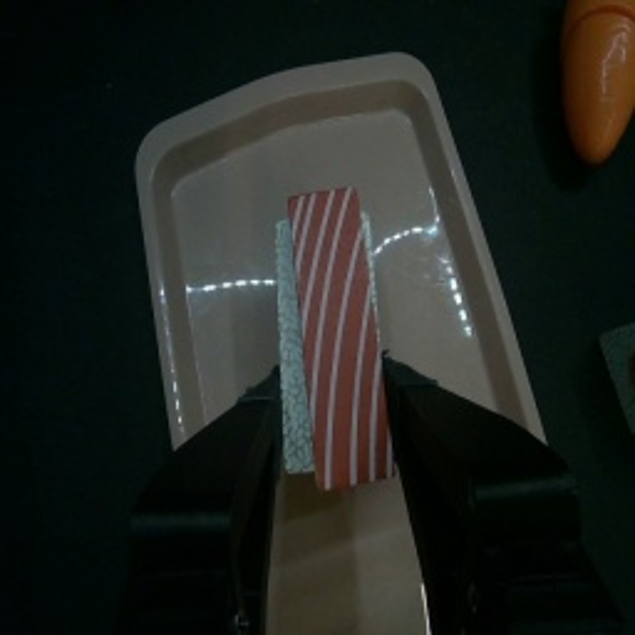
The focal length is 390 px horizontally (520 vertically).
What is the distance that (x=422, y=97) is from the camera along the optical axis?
20.7 centimetres

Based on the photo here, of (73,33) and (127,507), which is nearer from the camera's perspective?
(127,507)

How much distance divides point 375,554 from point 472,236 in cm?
12.4

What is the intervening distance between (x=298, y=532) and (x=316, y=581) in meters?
0.02

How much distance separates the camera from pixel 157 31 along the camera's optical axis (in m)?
0.23

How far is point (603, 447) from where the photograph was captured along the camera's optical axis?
0.19 metres

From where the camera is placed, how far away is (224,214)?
8.17 inches

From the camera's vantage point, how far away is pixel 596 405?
0.650ft

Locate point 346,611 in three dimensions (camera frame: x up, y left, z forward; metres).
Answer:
(-0.100, -0.012, 0.177)

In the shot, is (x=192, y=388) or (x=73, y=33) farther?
(x=73, y=33)

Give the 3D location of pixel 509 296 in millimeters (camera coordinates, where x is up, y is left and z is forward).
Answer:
(10, -103, 208)

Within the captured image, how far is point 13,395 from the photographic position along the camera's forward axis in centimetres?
19.2

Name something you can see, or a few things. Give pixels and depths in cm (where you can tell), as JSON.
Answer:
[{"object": "tray", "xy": [187, 152], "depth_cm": 20.2}, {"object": "red-and-white striped slab", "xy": [328, 301]}]

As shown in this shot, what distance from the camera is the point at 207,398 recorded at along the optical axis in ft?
0.63

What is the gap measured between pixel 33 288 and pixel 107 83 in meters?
0.10

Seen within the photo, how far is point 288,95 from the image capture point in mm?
202

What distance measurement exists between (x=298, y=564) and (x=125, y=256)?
14.8 centimetres
